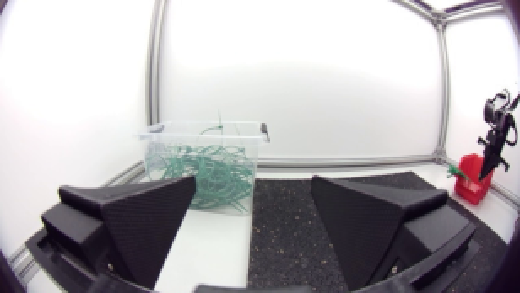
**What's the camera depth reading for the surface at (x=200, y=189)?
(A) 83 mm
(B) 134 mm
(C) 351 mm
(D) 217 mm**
C

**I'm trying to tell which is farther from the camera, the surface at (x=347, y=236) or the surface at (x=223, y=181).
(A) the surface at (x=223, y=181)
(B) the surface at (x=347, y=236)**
A

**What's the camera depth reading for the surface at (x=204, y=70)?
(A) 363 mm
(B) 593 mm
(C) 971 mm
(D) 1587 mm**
B

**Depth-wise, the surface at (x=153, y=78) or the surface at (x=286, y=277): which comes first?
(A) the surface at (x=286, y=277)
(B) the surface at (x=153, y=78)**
A

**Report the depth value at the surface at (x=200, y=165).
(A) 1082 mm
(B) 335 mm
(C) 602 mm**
B

